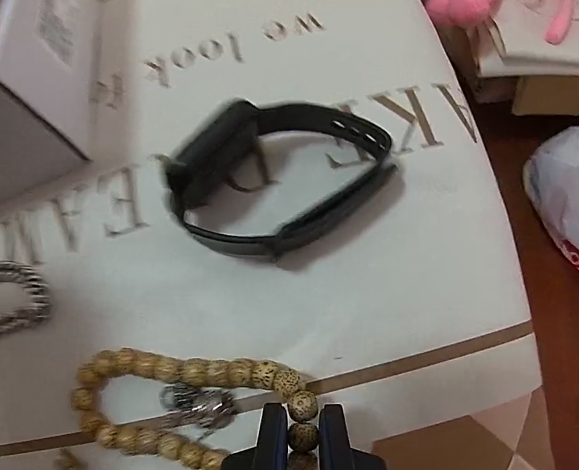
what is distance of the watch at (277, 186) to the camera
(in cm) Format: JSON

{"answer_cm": 16.1}

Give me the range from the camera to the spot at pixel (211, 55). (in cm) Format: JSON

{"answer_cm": 18.5}

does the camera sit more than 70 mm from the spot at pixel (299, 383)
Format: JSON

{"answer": true}

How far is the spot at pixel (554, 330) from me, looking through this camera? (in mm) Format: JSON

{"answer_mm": 535}

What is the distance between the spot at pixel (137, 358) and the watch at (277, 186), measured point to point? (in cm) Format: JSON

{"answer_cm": 8.1}

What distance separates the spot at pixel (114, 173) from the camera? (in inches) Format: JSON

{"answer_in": 6.8}

